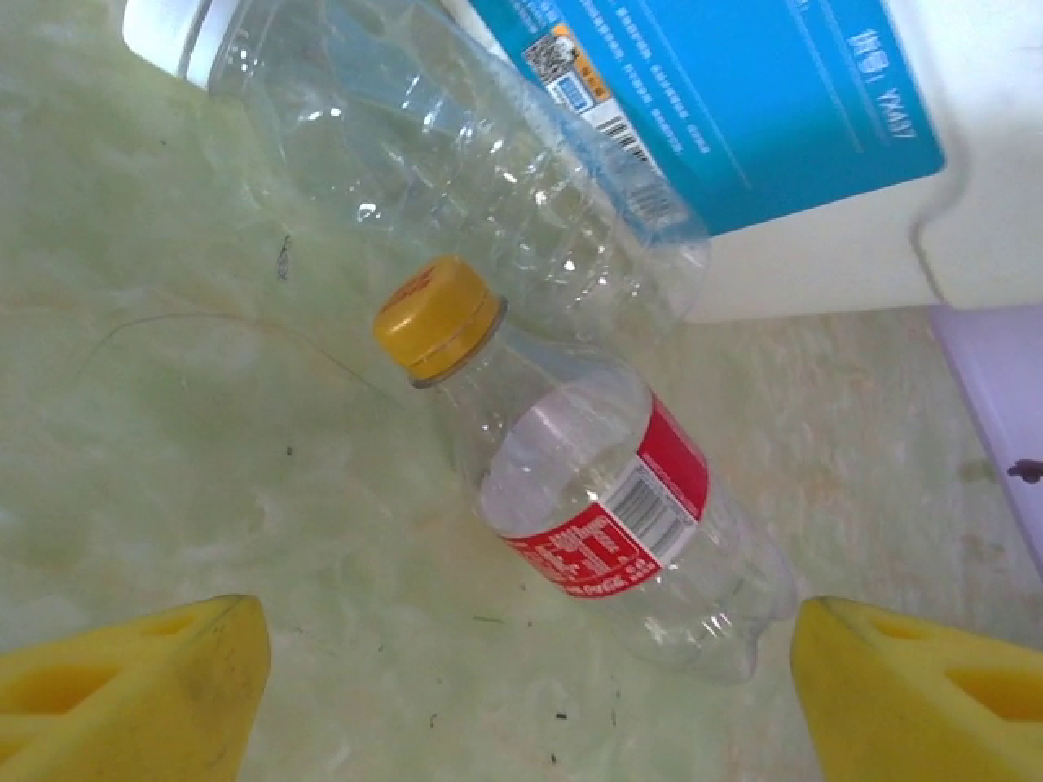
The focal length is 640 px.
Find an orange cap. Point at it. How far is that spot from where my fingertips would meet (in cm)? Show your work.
Where the fingertips would meet: at (528, 590), depth ≈ 9.5 cm
Orange cap: at (444, 313), depth ≈ 15.2 cm
Forward = object depth - fingertip depth = 15.2 - 9.5 = 5.7 cm
Right of the fingertips ≈ -1.9 cm
Down from the fingertips ≈ -4.8 cm
Straight-line distance = √(forward² + right² + down²) = √(5.7² + (-1.9)² + (-4.8)²) = 7.7 cm
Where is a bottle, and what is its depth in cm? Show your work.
Pixel: (580, 471)
Edges: (504, 538), (665, 408)
Apparent size = √((665 - 504)² + (538 - 408)²) = 207 px
Actual size ≈ 5.5 cm
Distance from the camera = focal length · actual size / apparent size = 640 · 5.5 / 207 = 17.0 cm
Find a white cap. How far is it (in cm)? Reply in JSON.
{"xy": [175, 33], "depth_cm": 13.3}
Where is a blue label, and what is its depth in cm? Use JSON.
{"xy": [773, 106], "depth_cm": 17.0}
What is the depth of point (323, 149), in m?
0.170
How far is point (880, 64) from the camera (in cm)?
14.8
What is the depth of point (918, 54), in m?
0.143
